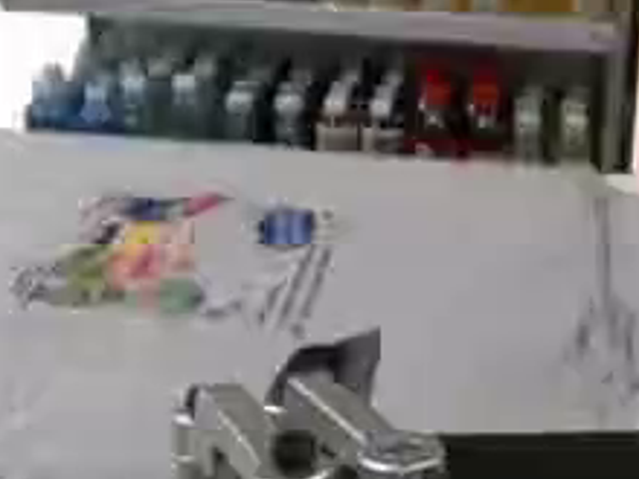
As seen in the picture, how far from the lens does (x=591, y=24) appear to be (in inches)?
51.45

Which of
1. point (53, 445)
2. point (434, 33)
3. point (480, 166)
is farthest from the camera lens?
point (434, 33)

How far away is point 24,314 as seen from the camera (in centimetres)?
50.4

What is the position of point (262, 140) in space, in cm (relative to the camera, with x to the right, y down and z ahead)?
(-8.1, -15.3, 153.0)

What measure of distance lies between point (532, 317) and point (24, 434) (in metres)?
0.23

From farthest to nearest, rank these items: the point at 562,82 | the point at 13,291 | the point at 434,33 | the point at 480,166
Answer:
the point at 562,82, the point at 434,33, the point at 480,166, the point at 13,291

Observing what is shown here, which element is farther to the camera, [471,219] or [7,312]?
[471,219]

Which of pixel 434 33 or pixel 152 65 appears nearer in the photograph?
pixel 434 33

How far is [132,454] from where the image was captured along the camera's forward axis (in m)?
0.40

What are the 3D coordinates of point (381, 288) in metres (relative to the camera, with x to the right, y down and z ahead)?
(0.034, 0.025, 0.511)

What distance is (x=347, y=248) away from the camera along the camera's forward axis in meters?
0.55

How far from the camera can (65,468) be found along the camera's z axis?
0.40 m

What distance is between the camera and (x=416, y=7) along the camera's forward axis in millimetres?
1380

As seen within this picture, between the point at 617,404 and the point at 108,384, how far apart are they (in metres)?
0.22

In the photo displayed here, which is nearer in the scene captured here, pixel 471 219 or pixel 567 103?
pixel 471 219

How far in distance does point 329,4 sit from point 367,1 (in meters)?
0.05

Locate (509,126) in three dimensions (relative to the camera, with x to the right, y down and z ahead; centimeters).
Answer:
(28.4, -16.9, 142.3)

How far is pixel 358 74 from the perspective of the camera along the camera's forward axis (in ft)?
5.21

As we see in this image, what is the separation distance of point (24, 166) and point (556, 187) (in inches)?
13.46

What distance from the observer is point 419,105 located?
145.3 centimetres

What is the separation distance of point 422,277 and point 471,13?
2.996 ft

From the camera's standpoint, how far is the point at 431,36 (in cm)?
136.2

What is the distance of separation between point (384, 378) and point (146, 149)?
0.32 metres
